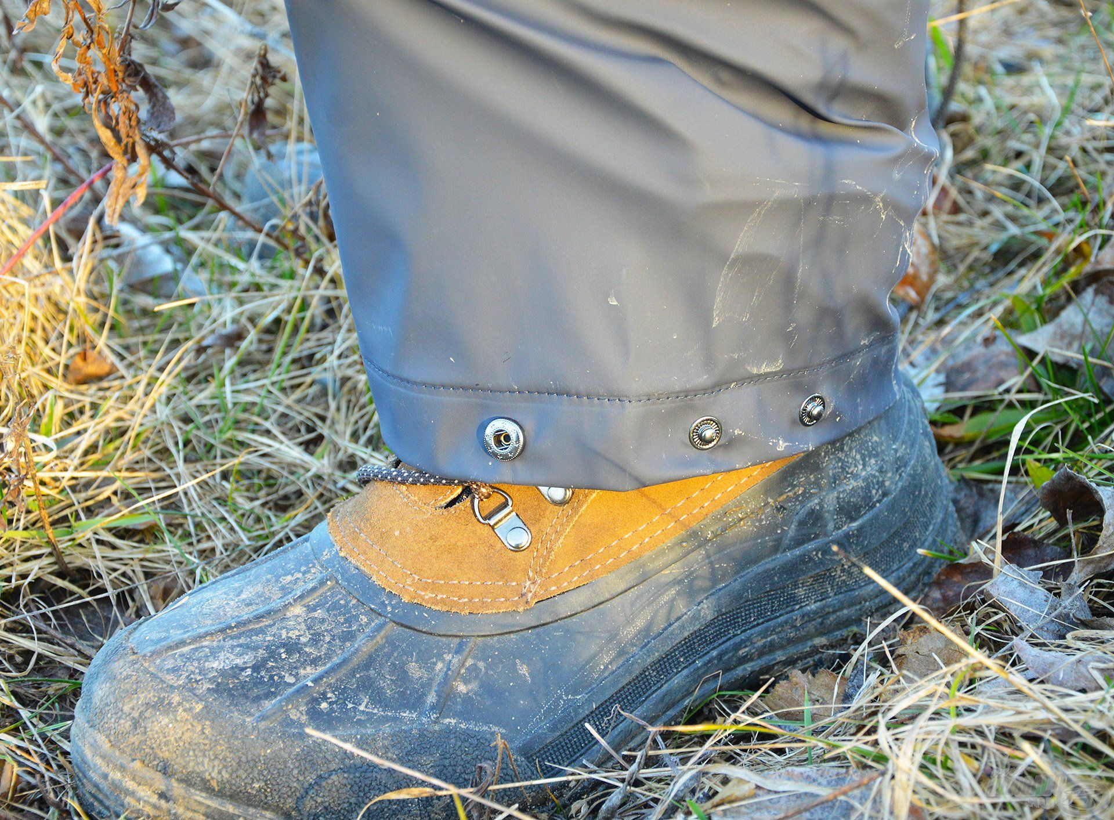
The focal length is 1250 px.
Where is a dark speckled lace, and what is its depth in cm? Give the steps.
Position in the image: (417, 478)
Edge pixels: (357, 470), (492, 490)
Size in the image = √((492 - 357)² + (490 - 470)²) = 136 px
Physical size ≈ 4.5 cm
Depth = focal length × physical size / size in the image = 1250 × 4.5 / 136 = 41.4 cm
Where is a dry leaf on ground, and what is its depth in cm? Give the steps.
Position in the image: (982, 571)
Edge pixels: (920, 599), (1060, 548)
Size in the image = √((1060 - 920)² + (599 - 548)²) = 149 px
Physical size ≈ 5.4 cm
Depth = focal length × physical size / size in the image = 1250 × 5.4 / 149 = 45.3 cm
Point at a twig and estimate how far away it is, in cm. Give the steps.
Position in the image: (221, 199)
Edge pixels: (148, 145), (306, 260)
Size in the image = √((306 - 148)² + (260 - 145)²) = 195 px
Physical size ≈ 9.6 cm
Depth = focal length × physical size / size in the image = 1250 × 9.6 / 195 = 61.5 cm
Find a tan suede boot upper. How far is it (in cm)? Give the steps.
Position in the image: (526, 575)
Edge pixels: (346, 555), (790, 458)
Size in the image = √((790 - 346)² + (555 - 458)²) = 454 px
Physical size ≈ 15.0 cm
Depth = focal length × physical size / size in the image = 1250 × 15.0 / 454 = 41.3 cm
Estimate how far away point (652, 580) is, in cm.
42.5
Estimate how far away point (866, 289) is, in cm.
39.5
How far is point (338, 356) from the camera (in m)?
0.64
